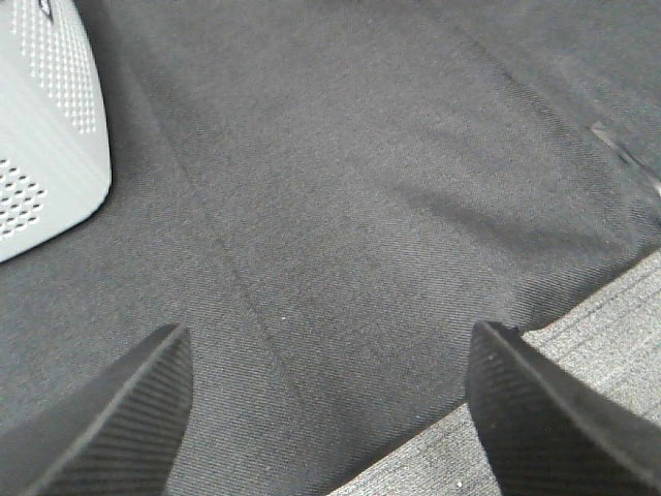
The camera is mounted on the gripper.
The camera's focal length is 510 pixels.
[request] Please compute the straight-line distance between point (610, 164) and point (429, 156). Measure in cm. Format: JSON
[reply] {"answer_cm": 13}
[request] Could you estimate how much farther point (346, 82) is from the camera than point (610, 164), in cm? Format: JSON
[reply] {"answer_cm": 8}
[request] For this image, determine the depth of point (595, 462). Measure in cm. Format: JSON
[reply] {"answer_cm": 7}
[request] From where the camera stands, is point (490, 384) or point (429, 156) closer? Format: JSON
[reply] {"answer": "point (490, 384)"}
